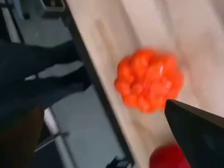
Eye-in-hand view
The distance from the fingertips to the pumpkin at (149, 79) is 98 millimeters.
